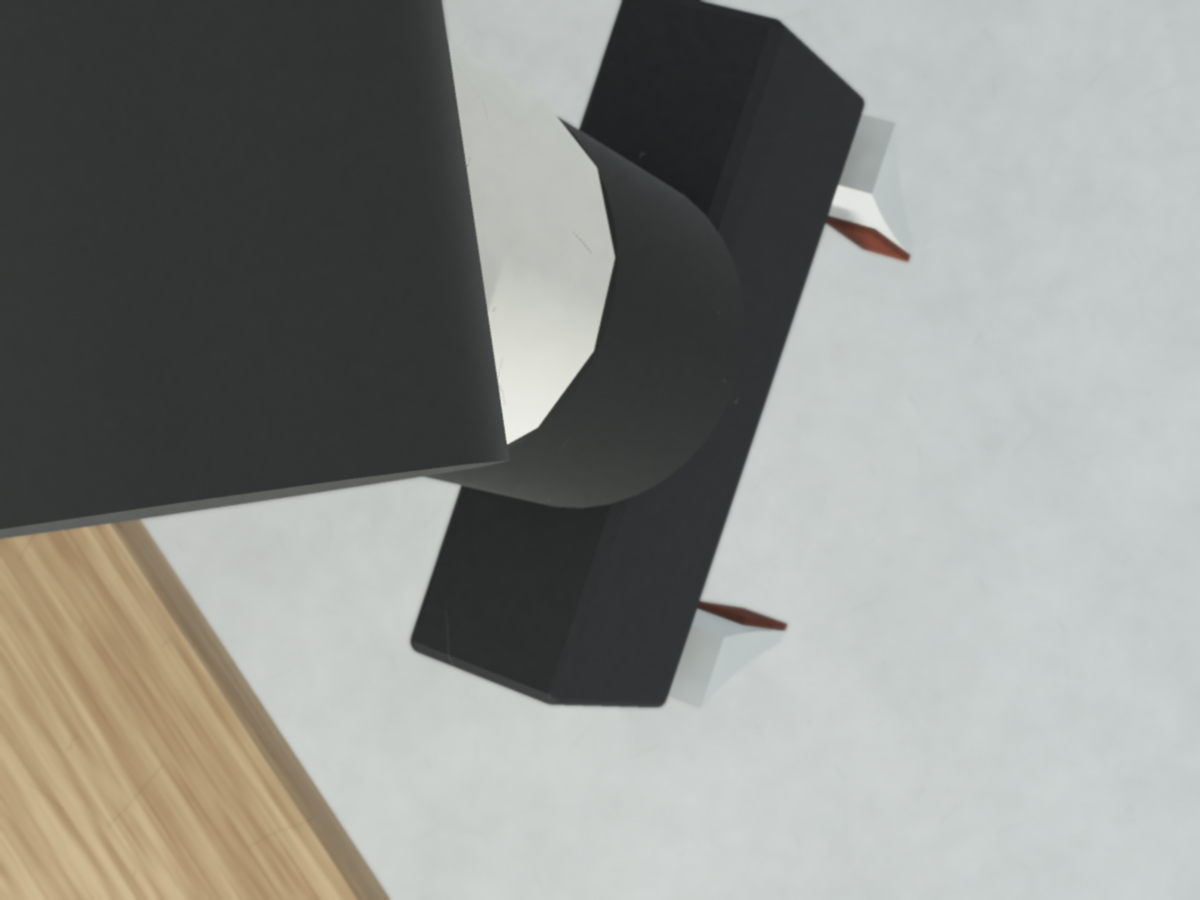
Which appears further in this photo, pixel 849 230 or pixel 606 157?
pixel 849 230

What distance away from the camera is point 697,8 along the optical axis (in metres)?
0.350

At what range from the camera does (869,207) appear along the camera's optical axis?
0.410 metres

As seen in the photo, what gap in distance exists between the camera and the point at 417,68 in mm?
222

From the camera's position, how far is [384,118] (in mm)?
215

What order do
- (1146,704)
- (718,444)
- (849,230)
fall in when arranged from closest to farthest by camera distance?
(718,444) → (849,230) → (1146,704)

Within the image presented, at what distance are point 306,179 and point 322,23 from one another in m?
0.016

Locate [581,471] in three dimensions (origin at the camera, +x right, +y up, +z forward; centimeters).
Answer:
(-0.3, -0.3, 31.7)

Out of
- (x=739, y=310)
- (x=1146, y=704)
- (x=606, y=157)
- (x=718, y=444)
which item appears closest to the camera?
(x=606, y=157)

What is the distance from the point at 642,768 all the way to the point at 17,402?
1.212 metres

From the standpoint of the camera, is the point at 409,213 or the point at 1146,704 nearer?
the point at 409,213

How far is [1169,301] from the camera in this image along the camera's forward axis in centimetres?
139.5

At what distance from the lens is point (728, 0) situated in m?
1.398

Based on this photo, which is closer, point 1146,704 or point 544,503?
point 544,503

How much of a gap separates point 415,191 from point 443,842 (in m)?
1.206

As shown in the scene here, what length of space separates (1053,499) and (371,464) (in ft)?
4.016

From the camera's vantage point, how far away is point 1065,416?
139.4 cm

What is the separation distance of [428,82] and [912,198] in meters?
1.196

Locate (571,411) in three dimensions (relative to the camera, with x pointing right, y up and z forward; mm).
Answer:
(-4, 5, 295)

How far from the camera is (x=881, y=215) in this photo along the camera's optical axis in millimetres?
416

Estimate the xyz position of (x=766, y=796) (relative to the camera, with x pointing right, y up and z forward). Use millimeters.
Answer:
(104, -216, 1391)

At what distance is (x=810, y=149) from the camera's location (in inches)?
14.56

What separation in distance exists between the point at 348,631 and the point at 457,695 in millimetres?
79
